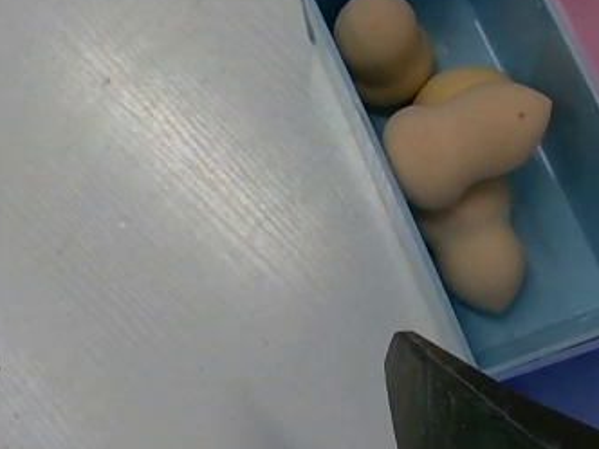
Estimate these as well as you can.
In this image, the depth of point (x=433, y=13) is roughly 32.9 cm.
Seen from the camera, point (x=65, y=202) lies at a depth of 33.8 cm.
The range offset of point (x=307, y=244) beyond point (x=359, y=6) is 4.2 cm.
Point (x=17, y=291) lies at roughly 33.5 cm from the camera.
Relative to the camera, point (x=293, y=116) sits at a depth of 33.3 cm.
Between point (x=24, y=168) and point (x=17, y=291), the distance is 6.2 cm.
Point (x=433, y=13) and point (x=65, y=202) sit about 19.3 cm from each other.
Point (x=24, y=168) has a depth from the camera of 34.3 cm.
